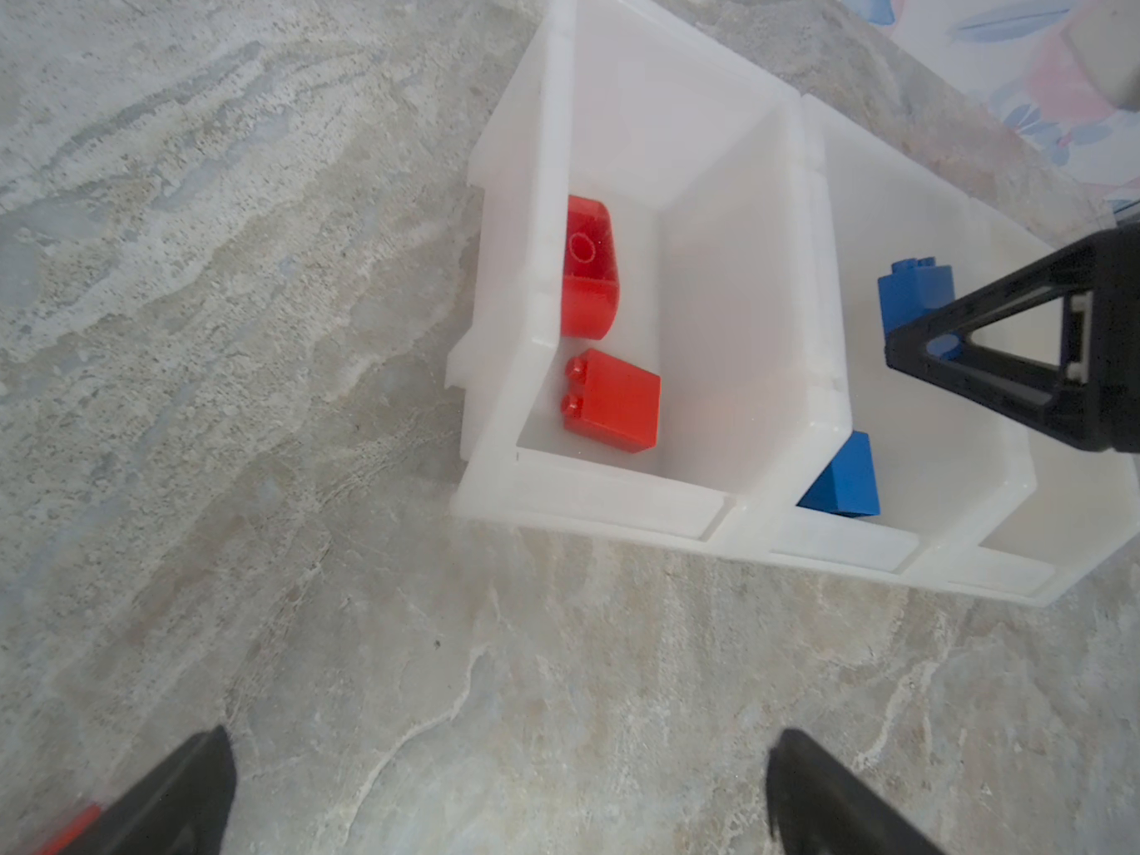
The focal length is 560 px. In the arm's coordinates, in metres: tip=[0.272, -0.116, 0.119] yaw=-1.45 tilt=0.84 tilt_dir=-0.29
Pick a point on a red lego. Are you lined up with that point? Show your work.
Red lego: pixel (614, 394)
Where the gripper would land if it went straight down: (361, 689)
Offset right in the image ≈ 0.096 m
Offset up in the image ≈ 0.107 m
Image right, in the arm's axes = (cos(yaw), sin(yaw)) = (cos(-1.45), sin(-1.45)) = (0.121, -0.993)
Image up, in the arm's axes = (-sin(yaw), cos(yaw)) = (0.993, 0.121)
Move = offset right × image right + offset up × image up = 0.096 × (0.121, -0.993) + 0.107 × (0.993, 0.121) = (0.118, -0.082) m
Target = tip + move = (0.272, -0.116) + (0.118, -0.082) = (0.390, -0.198) m
Length of the move = √(0.118² + (-0.082)²) = 0.144 m
Lined up (within 0.02 m)? 0.144 ≥ 0.02, so no
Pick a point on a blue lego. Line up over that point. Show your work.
Blue lego: pixel (841, 491)
Where the gripper would land if it went straight down: (361, 689)
Offset right in the image ≈ 0.209 m
Offset up in the image ≈ 0.073 m
Image right, in the arm's axes = (cos(yaw), sin(yaw)) = (cos(-1.45), sin(-1.45)) = (0.121, -0.993)
Image up, in the arm's axes = (-sin(yaw), cos(yaw)) = (0.993, 0.121)
Move = offset right × image right + offset up × image up = 0.209 × (0.121, -0.993) + 0.073 × (0.993, 0.121) = (0.098, -0.199) m
Target = tip + move = (0.272, -0.116) + (0.098, -0.199) = (0.370, -0.315) m
Length of the move = √(0.098² + (-0.199)²) = 0.222 m
Already lined up (within 0.02 m)? 0.222 ≥ 0.02, so no
